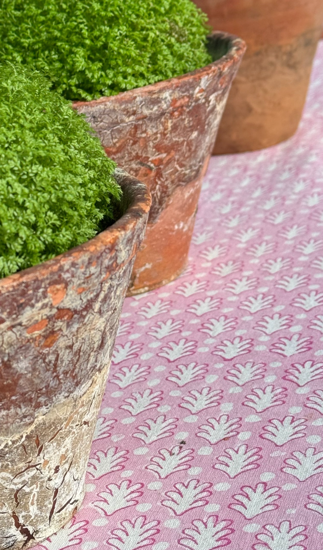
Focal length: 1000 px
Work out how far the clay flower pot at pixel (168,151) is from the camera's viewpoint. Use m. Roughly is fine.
The clay flower pot at pixel (168,151) sits about 0.52 m away.
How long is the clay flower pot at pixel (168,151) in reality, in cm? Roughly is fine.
I'd say 14 cm.
